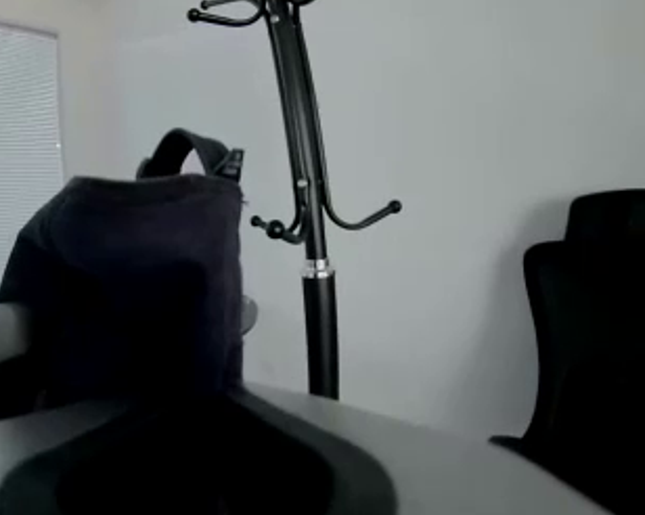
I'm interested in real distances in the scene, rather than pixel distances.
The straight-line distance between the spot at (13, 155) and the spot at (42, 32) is 35 inches.
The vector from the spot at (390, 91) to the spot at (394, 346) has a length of 32 inches.
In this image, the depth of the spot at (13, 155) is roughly 43 inches.
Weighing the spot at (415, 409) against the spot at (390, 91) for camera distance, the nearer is the spot at (390, 91).
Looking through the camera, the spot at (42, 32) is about 44 inches away.
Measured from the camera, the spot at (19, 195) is 46 inches away.
